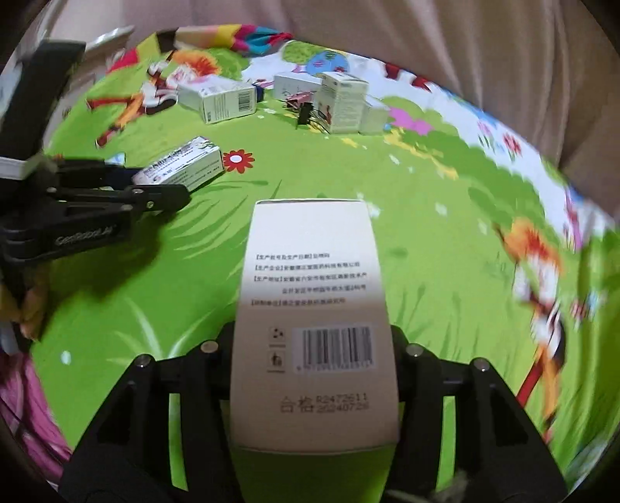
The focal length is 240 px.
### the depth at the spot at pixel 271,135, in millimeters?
241 mm

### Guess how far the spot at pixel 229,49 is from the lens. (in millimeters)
356 mm

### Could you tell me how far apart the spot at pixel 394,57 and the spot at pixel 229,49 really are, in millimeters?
334 mm

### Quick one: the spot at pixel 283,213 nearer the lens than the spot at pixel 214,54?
Yes

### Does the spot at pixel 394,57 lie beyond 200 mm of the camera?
Yes

